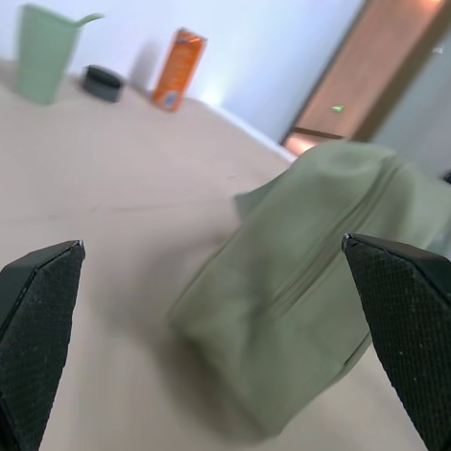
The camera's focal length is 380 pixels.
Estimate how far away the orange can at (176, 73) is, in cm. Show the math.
True size ~ 14.2 cm
Edge pixels: (162, 108), (193, 33)
Apparent size = sqrt((193 - 162)**2 + (108 - 33)**2) = 81 px
Distance from the camera = focal length * true size / apparent size = 380 * 14.2 / 81 = 66.6 cm
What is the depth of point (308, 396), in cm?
20.0
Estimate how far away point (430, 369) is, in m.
0.068
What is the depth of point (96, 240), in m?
0.308
